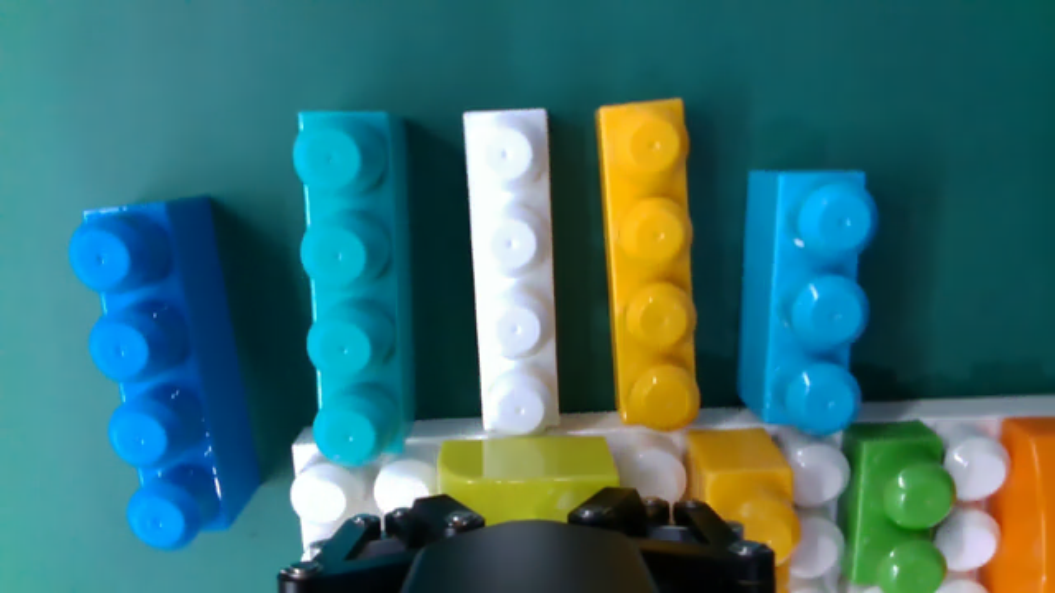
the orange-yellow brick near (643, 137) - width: 3.0 centimetres
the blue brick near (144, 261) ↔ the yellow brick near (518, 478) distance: 15.1 centimetres
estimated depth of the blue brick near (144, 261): 25.6 centimetres
